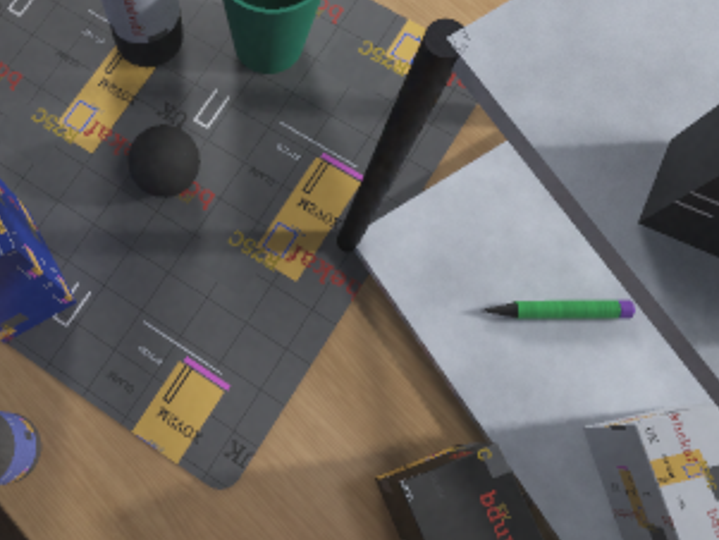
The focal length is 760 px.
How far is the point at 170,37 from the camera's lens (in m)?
0.599

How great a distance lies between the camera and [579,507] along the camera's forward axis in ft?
1.903

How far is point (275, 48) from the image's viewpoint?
1.929 feet

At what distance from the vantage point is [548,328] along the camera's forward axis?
60.8 centimetres

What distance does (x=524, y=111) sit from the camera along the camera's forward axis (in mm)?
315

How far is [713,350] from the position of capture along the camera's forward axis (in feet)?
0.993

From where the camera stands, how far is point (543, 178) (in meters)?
0.319

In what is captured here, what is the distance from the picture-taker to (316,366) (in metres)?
0.589

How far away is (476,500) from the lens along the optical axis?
492 mm
